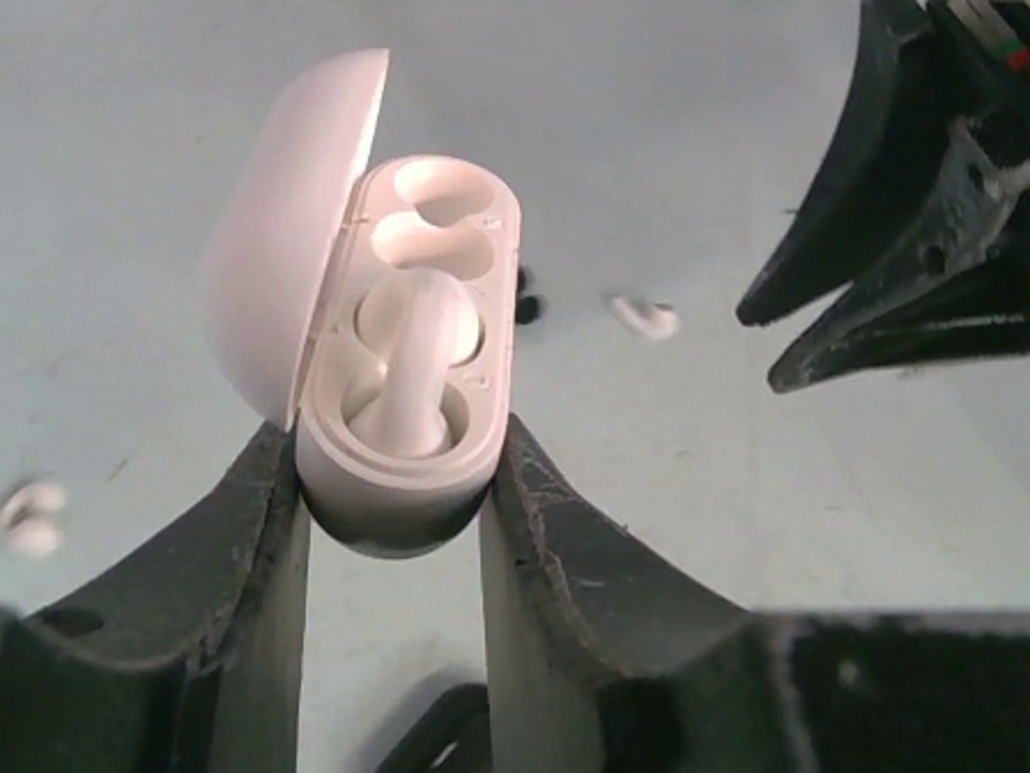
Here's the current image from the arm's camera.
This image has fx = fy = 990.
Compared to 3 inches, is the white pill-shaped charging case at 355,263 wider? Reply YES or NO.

NO

